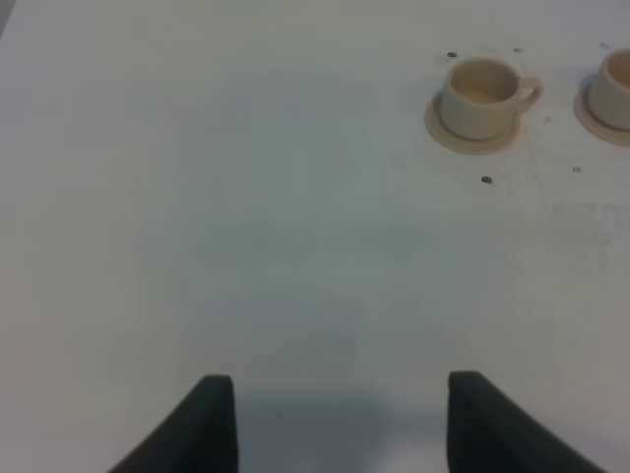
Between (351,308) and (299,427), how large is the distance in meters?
0.077

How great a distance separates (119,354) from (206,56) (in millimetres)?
249

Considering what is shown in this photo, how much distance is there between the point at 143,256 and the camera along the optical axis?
14.98 inches

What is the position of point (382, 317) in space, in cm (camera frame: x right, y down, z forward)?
(4.1, 5.1, 36.1)

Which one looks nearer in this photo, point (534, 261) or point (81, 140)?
point (534, 261)

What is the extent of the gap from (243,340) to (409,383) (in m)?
0.098

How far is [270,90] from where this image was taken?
46.0cm

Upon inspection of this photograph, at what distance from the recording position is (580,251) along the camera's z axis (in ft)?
1.273

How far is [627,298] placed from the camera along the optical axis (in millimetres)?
371

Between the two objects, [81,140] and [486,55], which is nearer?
[81,140]

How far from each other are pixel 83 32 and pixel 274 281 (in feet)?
0.918

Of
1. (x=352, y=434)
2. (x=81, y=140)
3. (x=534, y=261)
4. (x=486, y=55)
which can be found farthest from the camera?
(x=486, y=55)

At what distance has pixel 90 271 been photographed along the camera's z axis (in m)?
0.374

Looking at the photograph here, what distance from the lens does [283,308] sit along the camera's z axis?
0.363 m

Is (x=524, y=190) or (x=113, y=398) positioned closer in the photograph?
(x=113, y=398)

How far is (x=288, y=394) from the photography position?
33.5cm

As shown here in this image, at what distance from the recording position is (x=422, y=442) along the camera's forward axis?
322mm

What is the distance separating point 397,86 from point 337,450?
27.6cm

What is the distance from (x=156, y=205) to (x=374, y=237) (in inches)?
5.80

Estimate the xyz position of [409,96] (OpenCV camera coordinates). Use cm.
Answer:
(7.3, -10.5, 45.9)

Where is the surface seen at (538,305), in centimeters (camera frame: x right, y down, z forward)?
(13.7, 4.4, 36.7)

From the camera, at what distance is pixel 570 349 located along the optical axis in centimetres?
35.2

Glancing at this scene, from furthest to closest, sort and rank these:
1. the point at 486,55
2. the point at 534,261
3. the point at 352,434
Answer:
the point at 486,55, the point at 534,261, the point at 352,434
